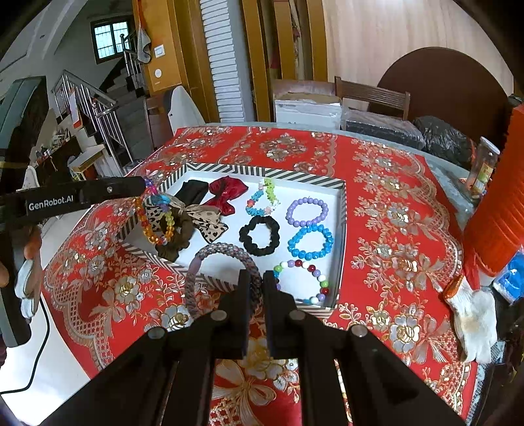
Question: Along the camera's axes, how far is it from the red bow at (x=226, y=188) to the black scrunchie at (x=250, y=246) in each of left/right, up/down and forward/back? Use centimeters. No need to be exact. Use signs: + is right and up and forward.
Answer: +4, -9, -8

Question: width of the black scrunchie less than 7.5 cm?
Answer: Yes

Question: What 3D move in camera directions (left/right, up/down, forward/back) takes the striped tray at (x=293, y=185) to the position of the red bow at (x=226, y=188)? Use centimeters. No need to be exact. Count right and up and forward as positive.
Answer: -12, -1, +0

